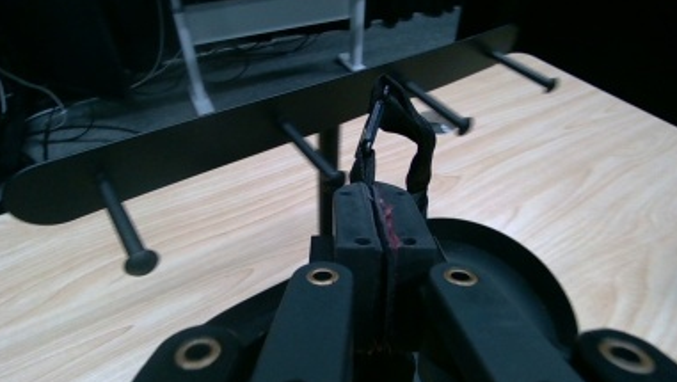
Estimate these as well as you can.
**Between the surface at (228, 102) and the surface at (453, 25), how far is it? Use a full sentence.**
The surface at (453, 25) and the surface at (228, 102) sit about 56.7 inches from each other.

**Seen from the camera, which is farther off, the bar @ (221, 135) or the surface at (468, 191)? Use a full sentence.**
Given the bar @ (221, 135) and the surface at (468, 191), the farther one from the lens is the surface at (468, 191).

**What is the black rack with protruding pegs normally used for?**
Hanging small items

**From where this photo was taken, how far away is the surface at (549, 176)? Use a full sentence.**
The surface at (549, 176) sits 16.1 inches from the camera.

**Estimate the distance between the camera and the surface at (228, 102). Use a full sentence.**
The surface at (228, 102) is at a depth of 63.8 inches.

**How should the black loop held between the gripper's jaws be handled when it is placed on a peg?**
Keep the loop open and guide it gently over the end of the peg before releasing it.

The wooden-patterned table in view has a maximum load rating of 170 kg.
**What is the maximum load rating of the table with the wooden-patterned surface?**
170 kg

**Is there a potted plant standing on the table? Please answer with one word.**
No

